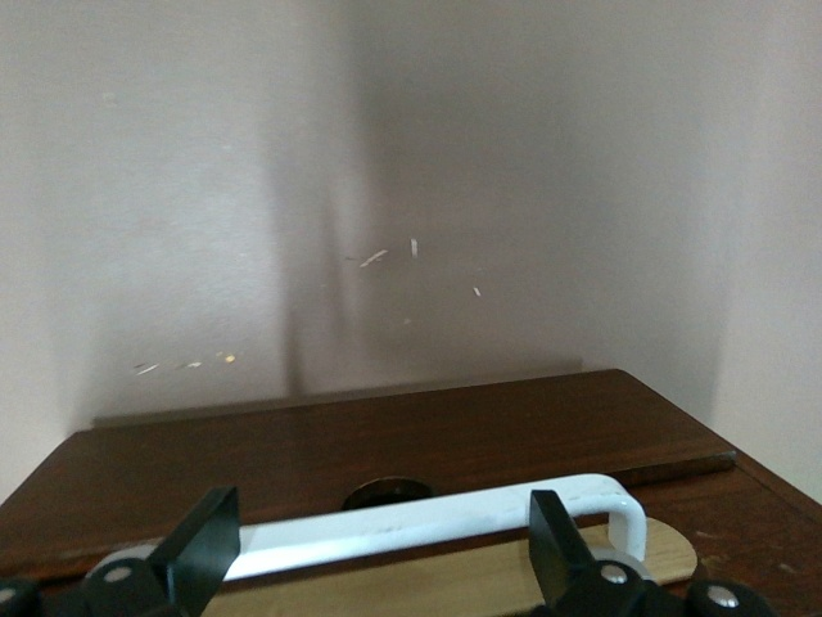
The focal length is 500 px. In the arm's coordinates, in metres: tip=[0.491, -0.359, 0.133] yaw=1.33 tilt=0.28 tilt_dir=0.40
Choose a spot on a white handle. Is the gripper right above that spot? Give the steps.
White handle: pixel (284, 545)
Where the gripper would land: (383, 502)
Gap right in the picture ~ -0.031 m
Gap up in the picture ~ -0.003 m
Picture right, in the arm's axes = (cos(yaw), sin(yaw)) = (cos(1.33), sin(1.33)) = (0.238, 0.971)
Picture up, in the arm's axes = (-sin(yaw), cos(yaw)) = (-0.971, 0.238)
Move = gap right * picture right + gap up * picture up = -0.031 * (0.238, 0.971) + (-0.003) * (-0.971, 0.238) = (-0.004, -0.031) m
New position = tip + move = (0.491, -0.359) + (-0.004, -0.031) = (0.487, -0.390) m
Distance to move = sqrt((-0.004)**2 + (-0.031)**2) = 0.031 m
Lined up (within 0.02 m)? 0.031 >= 0.02, so no
